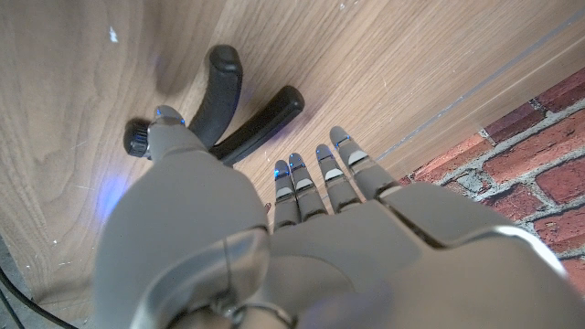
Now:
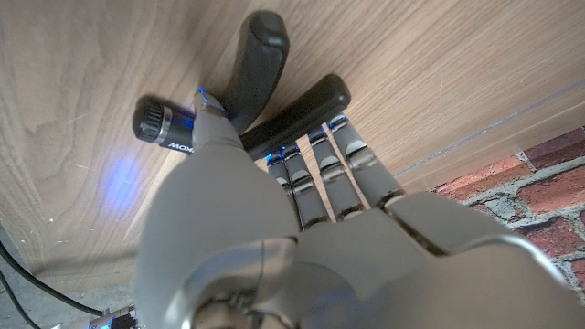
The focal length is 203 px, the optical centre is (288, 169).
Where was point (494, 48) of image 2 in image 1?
[419, 49]
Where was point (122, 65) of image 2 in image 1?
[112, 98]
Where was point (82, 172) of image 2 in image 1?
[83, 192]
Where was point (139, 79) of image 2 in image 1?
[127, 108]
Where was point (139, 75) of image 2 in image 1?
[127, 105]
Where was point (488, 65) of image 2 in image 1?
[419, 61]
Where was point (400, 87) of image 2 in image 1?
[349, 88]
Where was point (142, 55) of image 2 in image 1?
[128, 89]
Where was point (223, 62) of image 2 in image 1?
[195, 86]
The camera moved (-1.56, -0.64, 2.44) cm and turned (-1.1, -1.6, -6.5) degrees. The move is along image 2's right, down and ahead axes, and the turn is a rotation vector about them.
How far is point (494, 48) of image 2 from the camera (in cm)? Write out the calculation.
Same point in image 1: (419, 49)
Lens distortion: small, but non-square pixels can throw off triangulation
Depth by eye ≈ 13.1 cm
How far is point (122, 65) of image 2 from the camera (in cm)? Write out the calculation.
Same point in image 1: (112, 98)
Lens distortion: small, but non-square pixels can throw off triangulation
Depth by eye ≈ 9.1 cm
